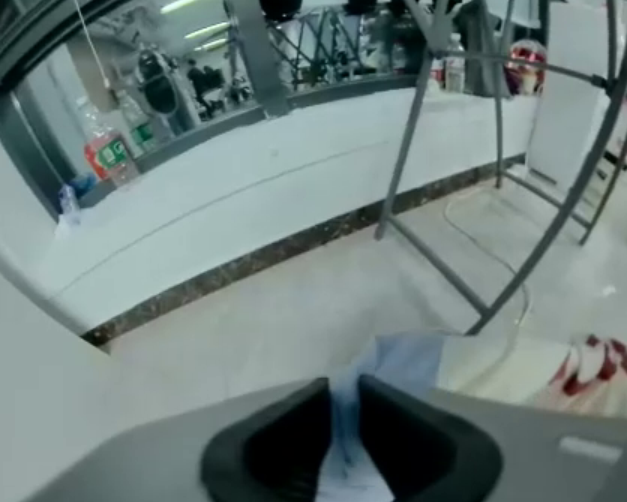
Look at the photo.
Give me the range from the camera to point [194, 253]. 66.4 cm.
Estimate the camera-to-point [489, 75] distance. 56.4 cm.
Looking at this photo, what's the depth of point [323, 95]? 75.2 cm.
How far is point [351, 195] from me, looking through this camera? 70.7 cm.
